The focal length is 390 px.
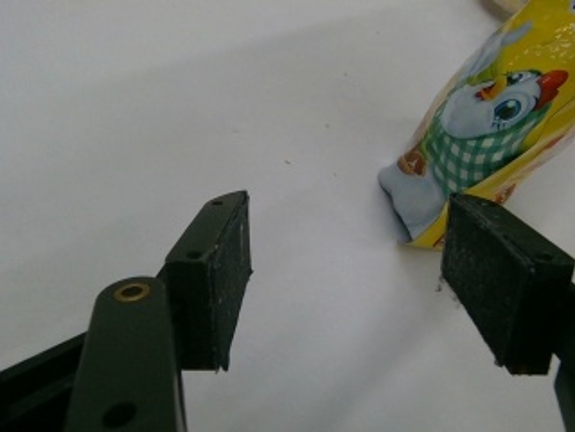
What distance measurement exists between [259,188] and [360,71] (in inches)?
4.97

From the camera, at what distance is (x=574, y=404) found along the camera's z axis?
0.205 feet

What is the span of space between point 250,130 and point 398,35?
0.164m

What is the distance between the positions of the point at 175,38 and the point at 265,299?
174 mm

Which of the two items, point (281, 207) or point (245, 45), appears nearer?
point (281, 207)

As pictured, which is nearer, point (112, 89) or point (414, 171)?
point (414, 171)

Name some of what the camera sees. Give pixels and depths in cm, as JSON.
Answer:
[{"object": "pouch", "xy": [511, 116], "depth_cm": 14.1}]

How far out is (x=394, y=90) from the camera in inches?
10.29

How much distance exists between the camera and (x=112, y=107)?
20.5 cm

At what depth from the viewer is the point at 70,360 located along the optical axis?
0.068m

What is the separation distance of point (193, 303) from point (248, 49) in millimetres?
215

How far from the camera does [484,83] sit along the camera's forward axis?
6.17 inches

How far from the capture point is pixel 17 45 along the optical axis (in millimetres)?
213

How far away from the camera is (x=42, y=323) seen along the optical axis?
147mm

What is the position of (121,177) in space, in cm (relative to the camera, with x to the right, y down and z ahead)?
(-7.7, -1.8, 18.5)

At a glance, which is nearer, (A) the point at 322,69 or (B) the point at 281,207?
(B) the point at 281,207

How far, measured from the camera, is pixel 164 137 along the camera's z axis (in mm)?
202

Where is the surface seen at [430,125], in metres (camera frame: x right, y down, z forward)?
(0.068, -0.043, 0.182)
